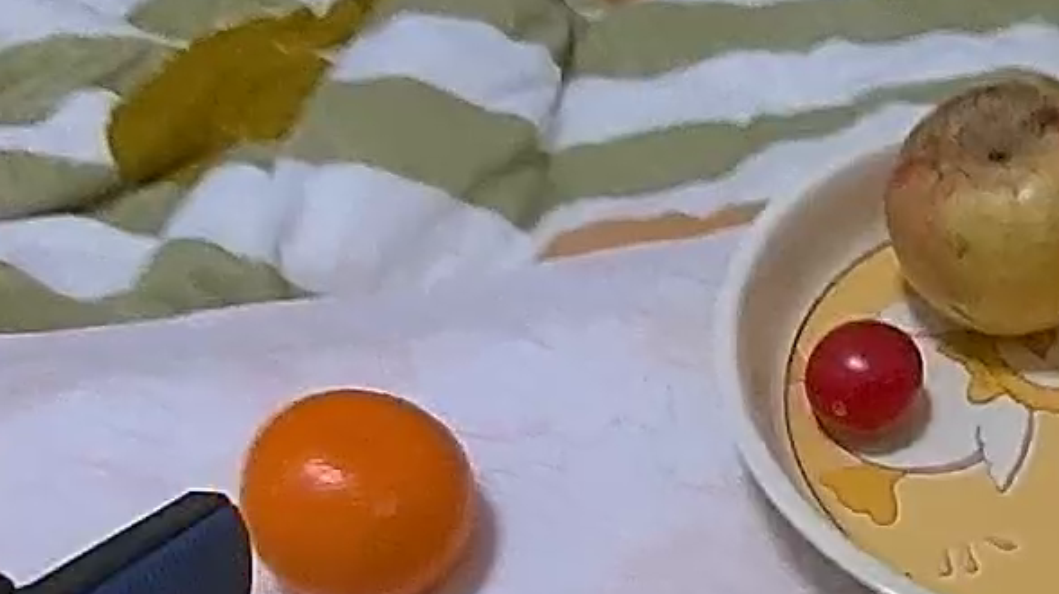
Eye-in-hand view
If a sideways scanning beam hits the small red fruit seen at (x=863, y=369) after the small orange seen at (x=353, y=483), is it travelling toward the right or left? Right
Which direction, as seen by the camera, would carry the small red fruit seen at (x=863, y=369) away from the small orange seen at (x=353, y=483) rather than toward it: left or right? Right
